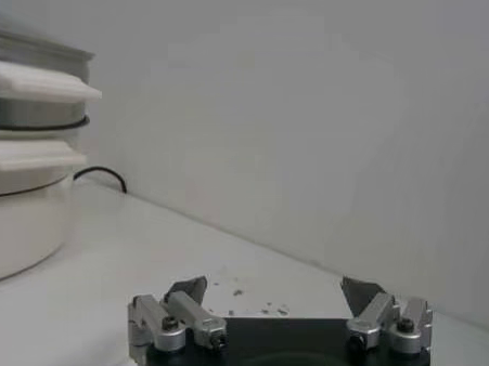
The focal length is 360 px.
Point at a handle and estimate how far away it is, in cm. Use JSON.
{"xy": [0, 79], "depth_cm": 24.2}
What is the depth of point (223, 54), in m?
0.531
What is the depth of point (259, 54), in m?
0.511
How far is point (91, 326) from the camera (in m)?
0.312
